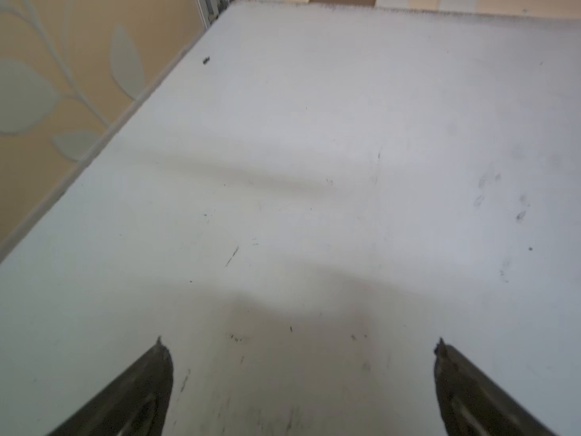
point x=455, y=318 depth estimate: 13.6 cm
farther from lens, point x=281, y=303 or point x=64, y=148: point x=64, y=148
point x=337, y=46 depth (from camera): 28.4 cm
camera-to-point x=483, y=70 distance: 24.1 cm
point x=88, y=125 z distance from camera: 29.0 cm
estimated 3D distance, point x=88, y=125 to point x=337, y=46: 27.9 cm
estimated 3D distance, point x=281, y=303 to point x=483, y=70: 27.6 cm
